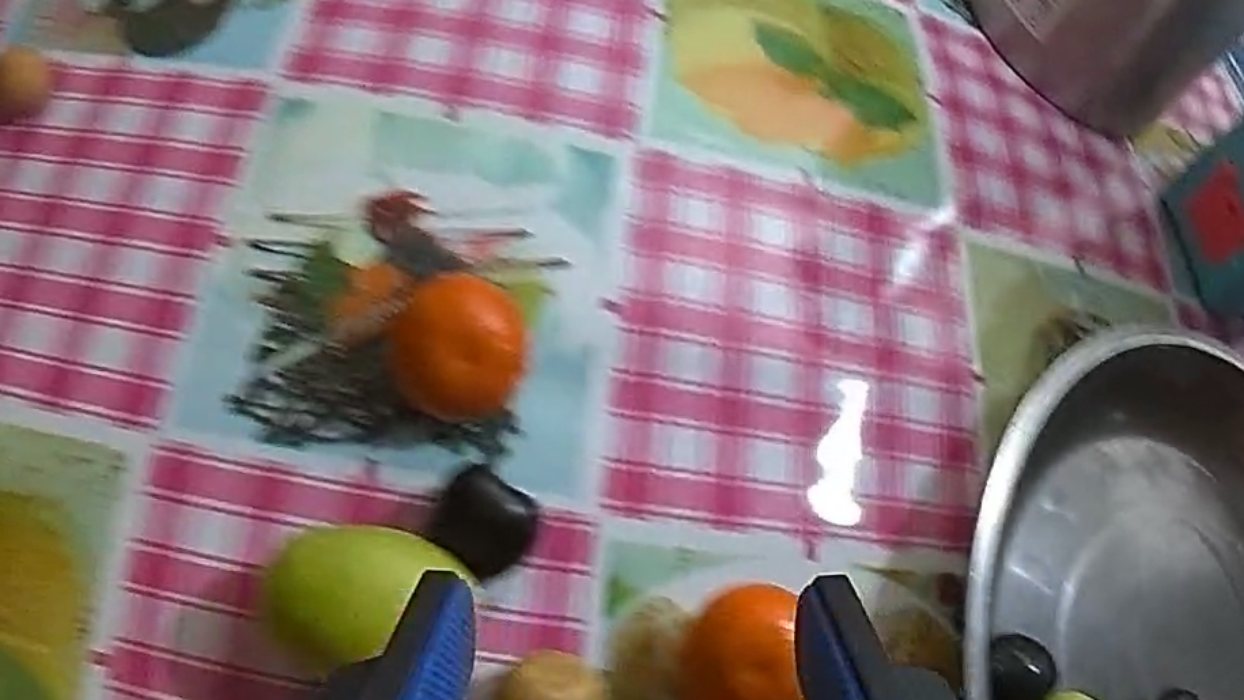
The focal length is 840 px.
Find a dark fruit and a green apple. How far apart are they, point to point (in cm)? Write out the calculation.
Dark fruit: at (487, 517), depth ≈ 19.6 cm
Green apple: at (348, 591), depth ≈ 16.7 cm
Difference across the image ≈ 2.9 cm
Depth difference = 19.6 - 16.7 = 2.9 cm
Total distance = sqrt(difference across the image^2 + depth difference^2) = sqrt(2.9^2 + 2.9^2) = 4.1 cm
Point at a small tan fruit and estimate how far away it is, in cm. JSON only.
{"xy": [11, 82], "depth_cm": 20.9}
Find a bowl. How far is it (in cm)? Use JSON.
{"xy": [1178, 490], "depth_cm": 27.4}
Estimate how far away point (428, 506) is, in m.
0.214
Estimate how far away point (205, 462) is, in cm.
20.3
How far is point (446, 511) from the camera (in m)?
0.196
